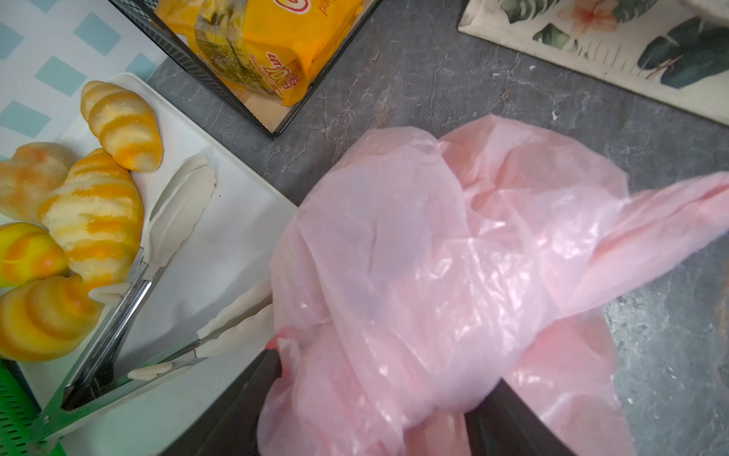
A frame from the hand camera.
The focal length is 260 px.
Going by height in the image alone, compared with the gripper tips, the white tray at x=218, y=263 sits higher.
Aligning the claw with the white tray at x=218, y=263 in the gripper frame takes 5.4 inches left and 2.0 inches down.
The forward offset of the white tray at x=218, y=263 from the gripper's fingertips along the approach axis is 5.3 inches.
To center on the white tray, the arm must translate left.
